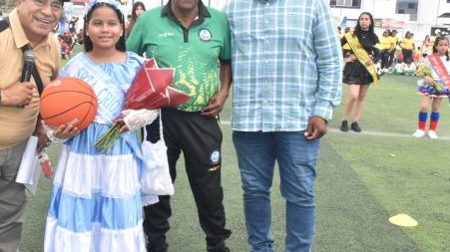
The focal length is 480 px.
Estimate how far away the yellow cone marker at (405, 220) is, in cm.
400.0
